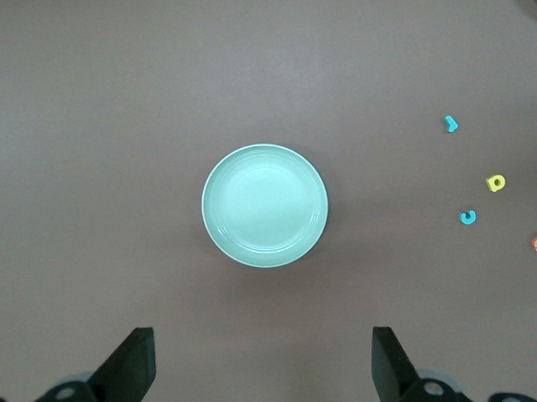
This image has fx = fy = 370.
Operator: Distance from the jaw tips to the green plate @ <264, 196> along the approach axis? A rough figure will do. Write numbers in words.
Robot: four hundred thirty-five millimetres
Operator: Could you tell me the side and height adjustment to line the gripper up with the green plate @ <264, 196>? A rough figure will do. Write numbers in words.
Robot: left by twenty-eight millimetres / up by twenty-four millimetres
